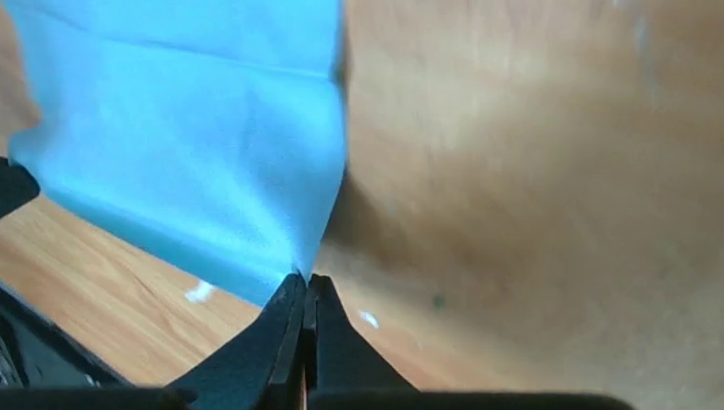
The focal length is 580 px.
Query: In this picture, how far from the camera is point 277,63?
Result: 5.2 in
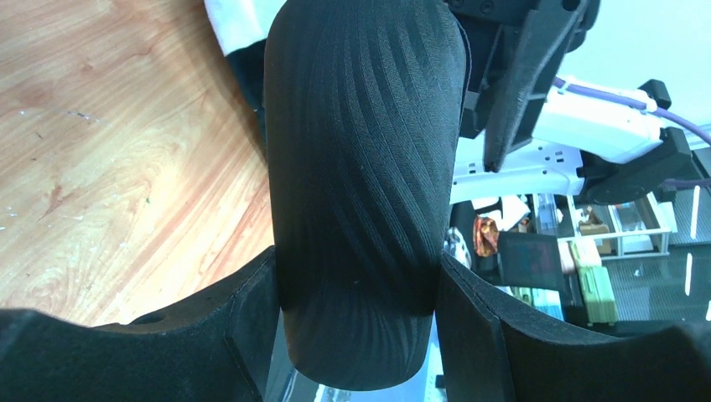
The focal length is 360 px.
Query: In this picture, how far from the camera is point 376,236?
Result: 4.3 in
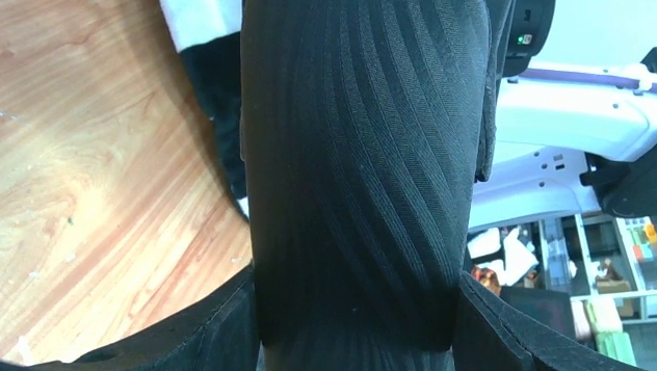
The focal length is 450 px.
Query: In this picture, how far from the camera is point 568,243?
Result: 140.4 in
